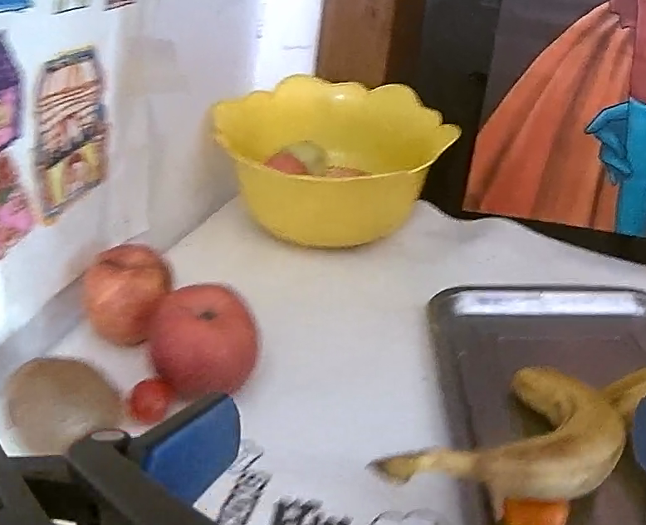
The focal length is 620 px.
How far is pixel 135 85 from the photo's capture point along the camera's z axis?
1.439 ft

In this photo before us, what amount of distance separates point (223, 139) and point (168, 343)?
0.787 ft

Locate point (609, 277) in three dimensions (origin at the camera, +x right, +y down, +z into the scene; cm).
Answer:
(27.6, 1.5, 55.1)

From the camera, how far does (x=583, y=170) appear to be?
0.854 m

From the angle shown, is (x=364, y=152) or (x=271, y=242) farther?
(x=364, y=152)

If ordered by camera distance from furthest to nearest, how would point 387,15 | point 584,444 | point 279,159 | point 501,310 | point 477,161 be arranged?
point 477,161 → point 387,15 → point 279,159 → point 501,310 → point 584,444

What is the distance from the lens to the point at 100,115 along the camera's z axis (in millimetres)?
402

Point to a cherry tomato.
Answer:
(151, 400)

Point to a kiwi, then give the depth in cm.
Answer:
(60, 404), 28.9 cm

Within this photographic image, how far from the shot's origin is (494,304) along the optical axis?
46.8cm

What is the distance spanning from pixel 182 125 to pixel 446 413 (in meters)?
0.333

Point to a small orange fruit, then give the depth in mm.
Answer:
(533, 521), 266 mm

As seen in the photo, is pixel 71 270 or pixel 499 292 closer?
pixel 71 270

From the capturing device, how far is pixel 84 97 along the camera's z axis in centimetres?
38.2

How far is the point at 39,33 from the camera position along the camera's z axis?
1.053ft

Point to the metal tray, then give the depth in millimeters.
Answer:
(550, 317), 461 millimeters

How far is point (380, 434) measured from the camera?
0.346 metres

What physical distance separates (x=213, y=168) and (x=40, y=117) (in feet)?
0.872

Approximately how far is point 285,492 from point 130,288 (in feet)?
0.526

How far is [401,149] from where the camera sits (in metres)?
0.602

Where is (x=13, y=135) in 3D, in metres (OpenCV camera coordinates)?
(-0.183, -0.071, 0.322)

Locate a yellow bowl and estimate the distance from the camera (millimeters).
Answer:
(334,180), 473 millimeters
